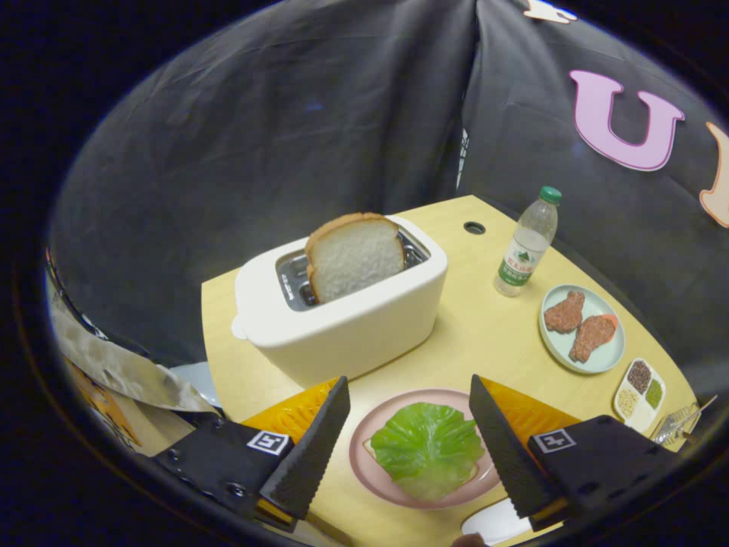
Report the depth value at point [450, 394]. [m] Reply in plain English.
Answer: It's about 0.264 meters away.
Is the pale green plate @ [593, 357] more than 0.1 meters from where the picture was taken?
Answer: yep
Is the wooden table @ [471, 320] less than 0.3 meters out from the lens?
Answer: nope
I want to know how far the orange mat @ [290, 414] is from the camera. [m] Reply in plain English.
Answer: Maybe 0.095 meters.
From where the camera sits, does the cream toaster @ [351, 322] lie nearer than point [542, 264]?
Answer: yep
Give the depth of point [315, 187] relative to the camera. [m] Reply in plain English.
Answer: It's roughly 0.648 meters from the lens.
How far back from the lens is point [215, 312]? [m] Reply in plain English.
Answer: About 0.416 meters.
